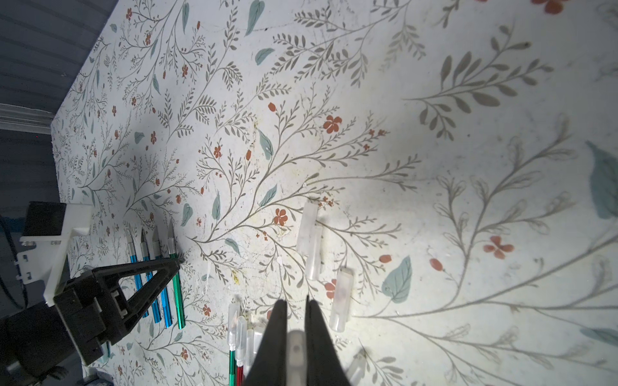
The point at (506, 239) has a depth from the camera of 4.8 in.
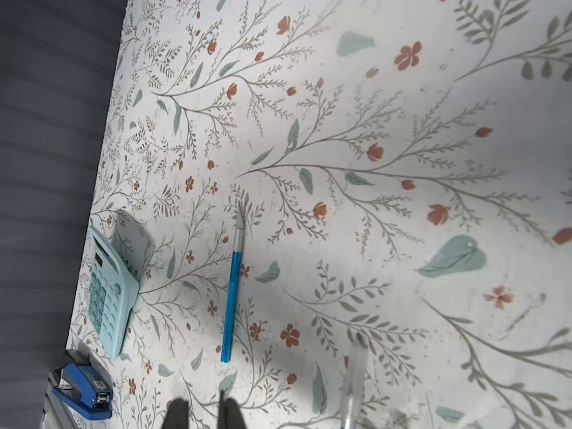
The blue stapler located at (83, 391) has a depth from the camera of 16.5 in.
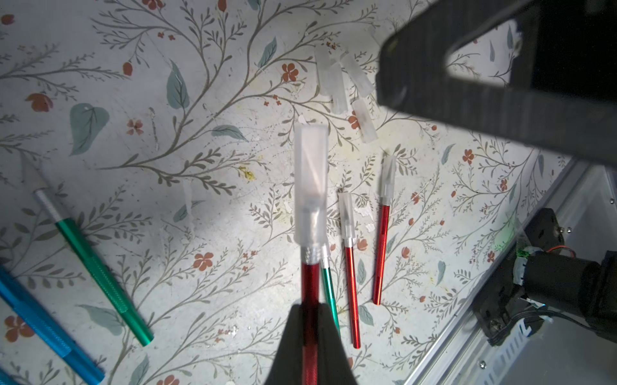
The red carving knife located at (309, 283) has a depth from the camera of 3.3 in.
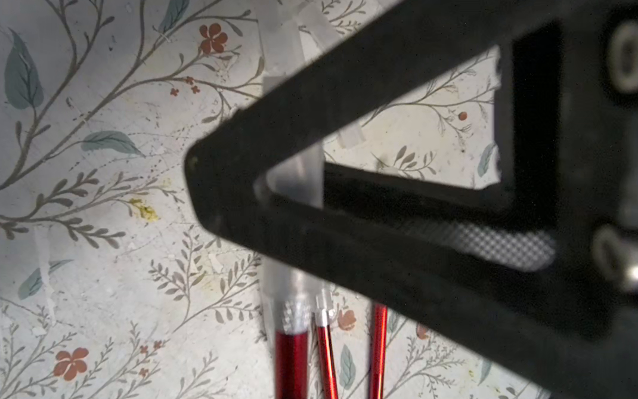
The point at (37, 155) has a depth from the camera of 6.7 in.
